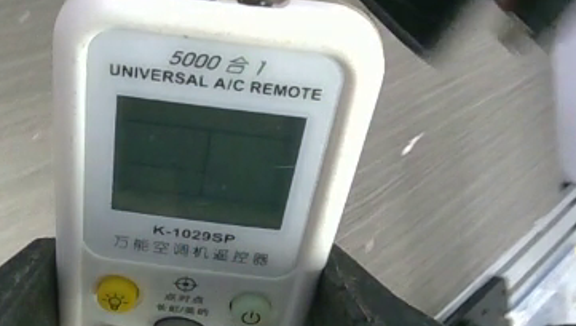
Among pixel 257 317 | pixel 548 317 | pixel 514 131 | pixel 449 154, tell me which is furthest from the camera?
pixel 548 317

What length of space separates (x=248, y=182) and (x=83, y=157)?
2.7cm

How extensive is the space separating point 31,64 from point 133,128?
219 mm

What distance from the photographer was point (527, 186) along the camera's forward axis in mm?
728

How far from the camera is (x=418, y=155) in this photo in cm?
56.2

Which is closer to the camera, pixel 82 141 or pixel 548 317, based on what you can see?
pixel 82 141

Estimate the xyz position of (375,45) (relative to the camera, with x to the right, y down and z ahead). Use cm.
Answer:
(1.2, -1.7, 10.2)

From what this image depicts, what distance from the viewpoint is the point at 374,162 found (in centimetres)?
51.4

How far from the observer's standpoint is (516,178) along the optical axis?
2.313ft

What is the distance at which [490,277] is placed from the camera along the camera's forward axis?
678 mm

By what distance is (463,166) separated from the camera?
24.40 inches

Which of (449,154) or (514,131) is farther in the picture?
(514,131)

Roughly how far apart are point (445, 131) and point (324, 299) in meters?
0.491

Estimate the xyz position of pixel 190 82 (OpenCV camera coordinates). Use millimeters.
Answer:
(-14, -12, 100)

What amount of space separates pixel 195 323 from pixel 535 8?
5.65 inches

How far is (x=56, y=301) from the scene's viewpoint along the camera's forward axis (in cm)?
13.2

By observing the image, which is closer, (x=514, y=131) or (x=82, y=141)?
(x=82, y=141)

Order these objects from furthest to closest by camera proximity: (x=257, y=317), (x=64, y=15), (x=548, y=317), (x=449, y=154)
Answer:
(x=548, y=317)
(x=449, y=154)
(x=257, y=317)
(x=64, y=15)

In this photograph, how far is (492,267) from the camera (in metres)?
0.678

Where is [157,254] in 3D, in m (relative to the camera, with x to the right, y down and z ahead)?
(-0.023, 0.016, 0.119)

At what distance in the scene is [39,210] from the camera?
1.004ft

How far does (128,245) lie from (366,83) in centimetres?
4.9
